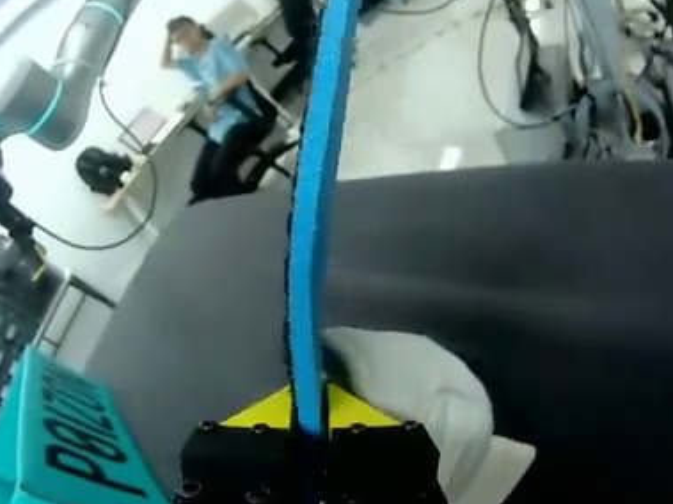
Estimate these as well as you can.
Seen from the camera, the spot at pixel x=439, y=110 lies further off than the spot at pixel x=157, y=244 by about 3.2 ft.
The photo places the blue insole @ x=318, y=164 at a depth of 0.2 ft.
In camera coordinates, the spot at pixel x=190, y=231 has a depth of 2.2 ft.
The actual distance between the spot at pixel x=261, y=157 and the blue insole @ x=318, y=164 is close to 7.7 ft.
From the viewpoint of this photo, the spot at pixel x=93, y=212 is 8.0 ft away.
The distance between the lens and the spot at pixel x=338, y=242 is 1.2 ft.
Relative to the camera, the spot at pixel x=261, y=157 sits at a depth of 7.5 ft.
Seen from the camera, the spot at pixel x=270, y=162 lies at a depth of 7.6 ft.
